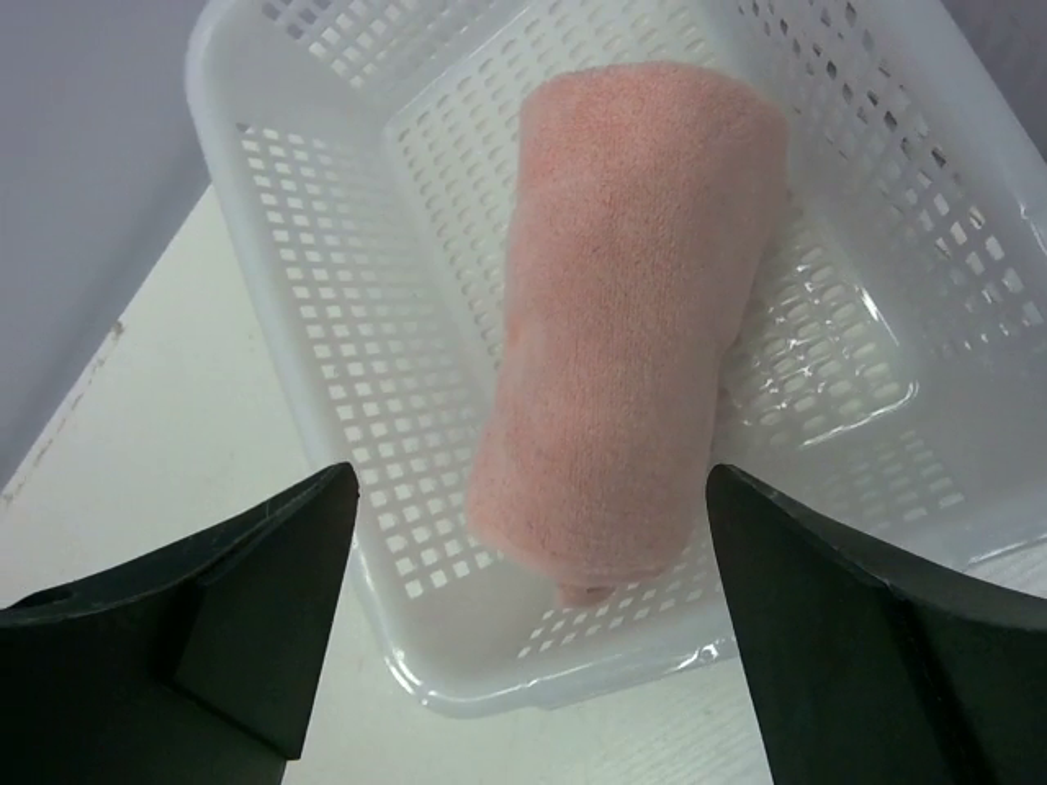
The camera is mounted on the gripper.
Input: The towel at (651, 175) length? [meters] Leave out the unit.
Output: 0.183
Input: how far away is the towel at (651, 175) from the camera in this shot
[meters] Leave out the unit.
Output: 0.205
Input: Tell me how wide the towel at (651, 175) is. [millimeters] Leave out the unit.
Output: 82
